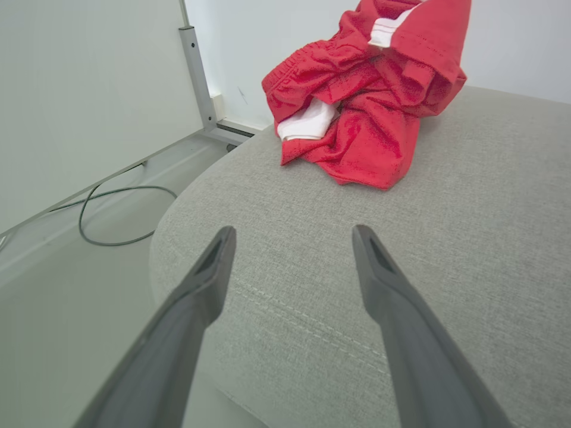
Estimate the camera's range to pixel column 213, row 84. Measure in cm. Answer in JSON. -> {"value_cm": 99.3}
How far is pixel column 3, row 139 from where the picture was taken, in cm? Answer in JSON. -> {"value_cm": 57.8}
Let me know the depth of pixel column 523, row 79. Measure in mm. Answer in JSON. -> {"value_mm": 561}
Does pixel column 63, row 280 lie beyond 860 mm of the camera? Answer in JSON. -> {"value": false}
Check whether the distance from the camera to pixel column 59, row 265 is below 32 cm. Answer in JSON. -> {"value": false}
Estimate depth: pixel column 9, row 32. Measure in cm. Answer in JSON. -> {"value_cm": 53.3}
